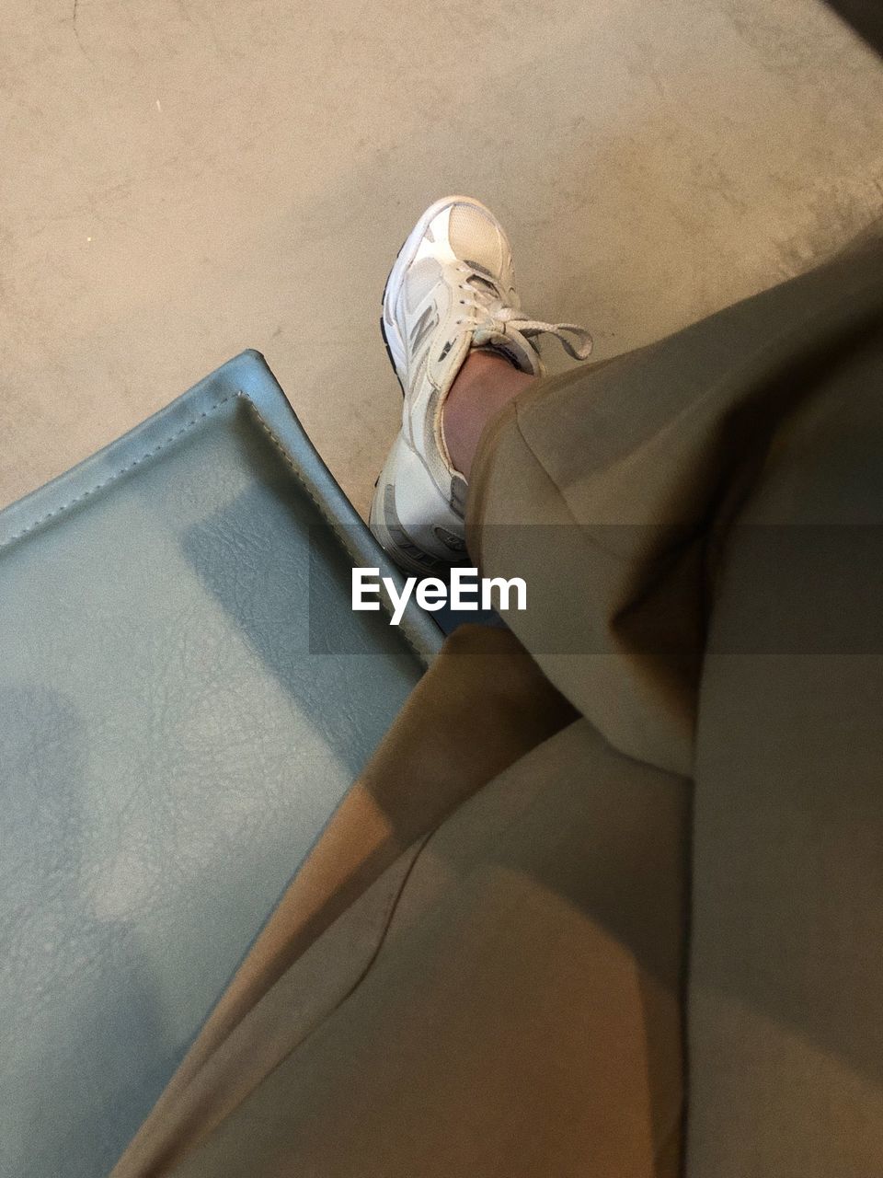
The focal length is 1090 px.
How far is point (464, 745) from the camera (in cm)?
52.1
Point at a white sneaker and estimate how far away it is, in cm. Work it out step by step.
Pixel: (429, 360)
Opposite edges: (411, 568), (475, 201)
Span in pixels = sqrt((475 - 411)^2 + (568 - 201)^2) = 373 px
Physical span: about 26.0 cm
Distance = focal length * physical span / span in pixels = 1090 * 26.0 / 373 = 76.0 cm
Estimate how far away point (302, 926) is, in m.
0.501
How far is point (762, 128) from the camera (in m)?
0.930
